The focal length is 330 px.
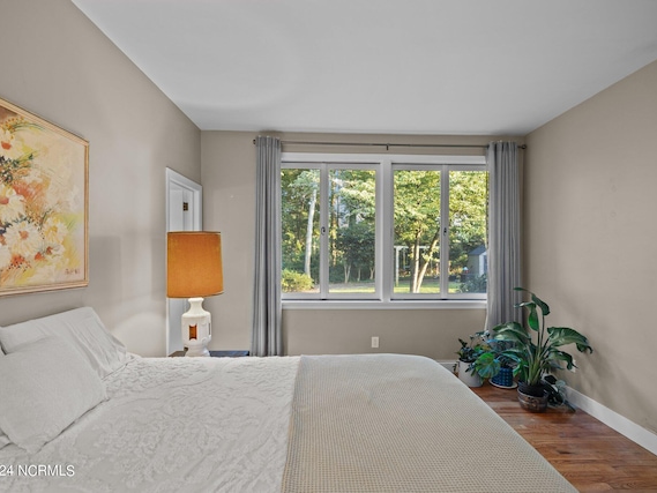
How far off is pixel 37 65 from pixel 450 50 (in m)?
2.15

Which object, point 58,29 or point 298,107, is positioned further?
point 298,107

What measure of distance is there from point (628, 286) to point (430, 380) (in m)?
1.83

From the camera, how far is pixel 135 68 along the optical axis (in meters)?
2.24

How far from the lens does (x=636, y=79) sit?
2202mm

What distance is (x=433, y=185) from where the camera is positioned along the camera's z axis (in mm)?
3571

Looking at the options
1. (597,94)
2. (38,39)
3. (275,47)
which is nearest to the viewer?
(38,39)

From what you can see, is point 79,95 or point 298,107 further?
point 298,107

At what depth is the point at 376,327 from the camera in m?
3.41

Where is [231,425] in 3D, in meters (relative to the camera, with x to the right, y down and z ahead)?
(-0.34, 0.63, 1.16)

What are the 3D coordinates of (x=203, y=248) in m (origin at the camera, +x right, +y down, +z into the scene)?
(-0.84, 0.02, 2.24)

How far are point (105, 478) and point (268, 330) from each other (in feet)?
7.88

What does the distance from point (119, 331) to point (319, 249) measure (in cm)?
197

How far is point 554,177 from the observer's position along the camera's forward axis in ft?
9.84

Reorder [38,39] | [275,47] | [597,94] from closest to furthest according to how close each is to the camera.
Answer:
[38,39], [275,47], [597,94]

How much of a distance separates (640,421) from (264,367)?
260 centimetres

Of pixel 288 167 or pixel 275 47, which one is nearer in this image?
pixel 275 47

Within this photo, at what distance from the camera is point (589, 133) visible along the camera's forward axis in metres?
2.60

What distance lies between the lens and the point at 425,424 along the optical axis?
3.90ft

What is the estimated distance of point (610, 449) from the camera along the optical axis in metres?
2.15

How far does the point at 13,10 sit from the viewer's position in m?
1.37

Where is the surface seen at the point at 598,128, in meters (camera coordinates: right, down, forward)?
(2.15, -0.94, 2.52)

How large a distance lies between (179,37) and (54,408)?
195 centimetres
